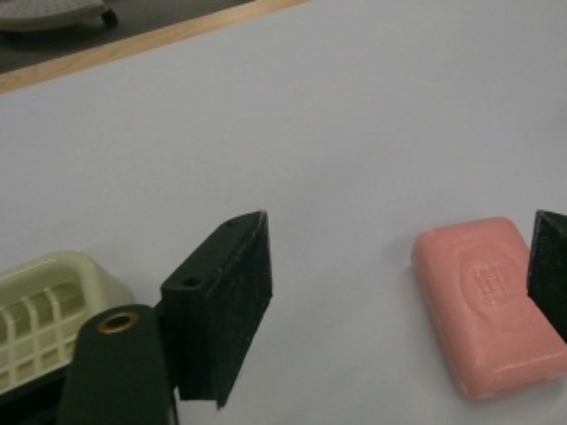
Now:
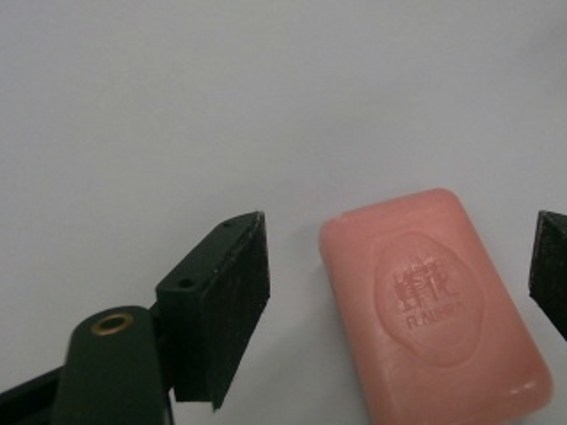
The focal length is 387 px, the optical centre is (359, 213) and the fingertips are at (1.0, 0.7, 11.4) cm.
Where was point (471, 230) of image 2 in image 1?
[525, 246]
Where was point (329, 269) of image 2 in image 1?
[422, 267]
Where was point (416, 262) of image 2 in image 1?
[488, 264]
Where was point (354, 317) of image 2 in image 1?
[446, 297]
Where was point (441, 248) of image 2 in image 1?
[505, 256]
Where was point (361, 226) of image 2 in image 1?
[447, 238]
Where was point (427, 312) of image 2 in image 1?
[498, 296]
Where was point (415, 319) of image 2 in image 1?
[489, 300]
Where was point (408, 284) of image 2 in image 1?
[483, 278]
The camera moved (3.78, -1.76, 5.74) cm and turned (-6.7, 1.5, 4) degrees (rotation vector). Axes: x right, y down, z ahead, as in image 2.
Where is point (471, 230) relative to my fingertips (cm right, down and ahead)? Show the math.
Match in image 1: (525, 246)
Lens distortion: small
Corrected for the turn = (525, 246) rotated by (6.7, -1.5, -4) degrees = (513, 189)
Shift in x = 513 - 471 = 42 px
Pixels from centre = 513 - 359 = 154 px
Depth = (focal length * move right - pixels from centre * move ahead) / shift = (387 * 3.78 - 154 * 5.74) / 42 = (1462.86 - 883.96) / 42 = 578.9 / 42 = 13.8 cm
Right of the camera = (x - centre x) * depth / focal length = (471 - 359) * 13.8 / 387 = 4.0 cm
Down from the camera = (y - centre y) * depth / focal length = (230 - 213) * 13.8 / 387 = 0.6 cm
From the fingertips = (right, down, depth) - fingertips = (4.0, 0.6, 13.8) - (1.0, 0.7, 11.4) = (3.0, -0.1, 2.4) cm
Between the fingers? no
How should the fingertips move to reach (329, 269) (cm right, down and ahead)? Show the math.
Match in image 1: (422, 267)
Lens distortion: small
Corrected for the turn = (422, 267) rotated by (6.7, -1.5, -4) degrees = (413, 217)
Shift in x = 413 - 329 = 84 px
Pixels from centre = 413 - 359 = 54 px
Depth = (focal length * move right - pixels from centre * move ahead) / shift = (387 * 3.78 - 54 * 5.74) / 84 = (1462.86 - 309.96) / 84 = 1152.9 / 84 = 13.7 cm
Right of the camera = (x - centre x) * depth / focal length = (329 - 359) * 13.7 / 387 = -1.1 cm
Down from the camera = (y - centre y) * depth / focal length = (269 - 213) * 13.7 / 387 = 2.0 cm
From the fingertips = (right, down, depth) - fingertips = (-1.1, 2.0, 13.7) - (1.0, 0.7, 11.4) = (-2.1, 1.3, 2.3) cm
Between the fingers? no
